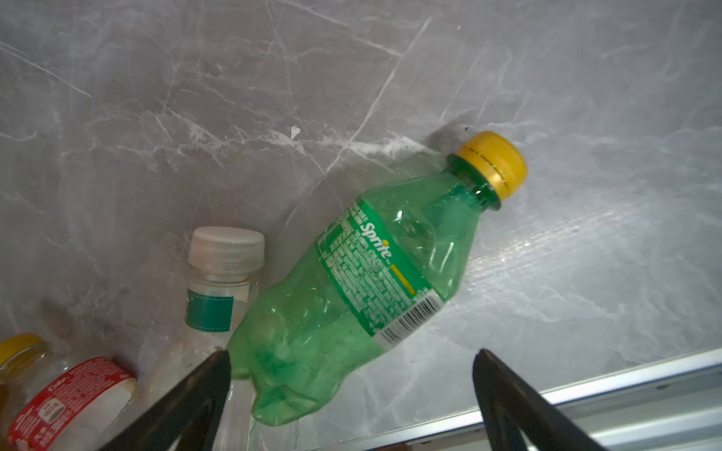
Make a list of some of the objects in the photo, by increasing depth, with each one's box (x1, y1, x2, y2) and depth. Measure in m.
1. green Sprite bottle: [228, 132, 527, 425]; 0.103 m
2. clear plastic bottle: [146, 227, 264, 451]; 0.139 m

